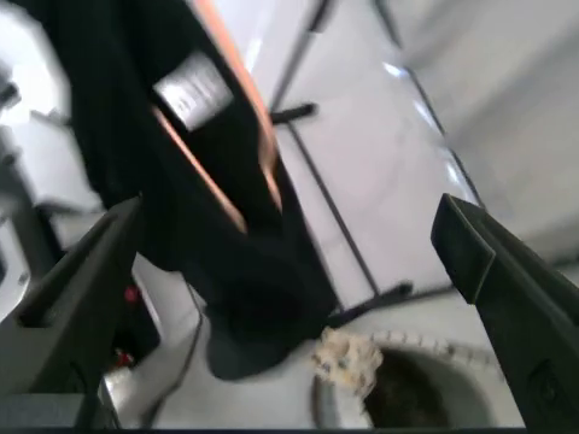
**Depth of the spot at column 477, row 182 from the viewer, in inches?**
About 60.3 in.

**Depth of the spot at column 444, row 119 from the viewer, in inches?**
About 62.5 in.

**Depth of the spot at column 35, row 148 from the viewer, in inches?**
About 43.4 in.

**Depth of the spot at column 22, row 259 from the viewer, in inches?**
About 13.6 in.

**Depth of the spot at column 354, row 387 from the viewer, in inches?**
About 29.7 in.

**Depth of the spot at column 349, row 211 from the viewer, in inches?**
About 53.9 in.

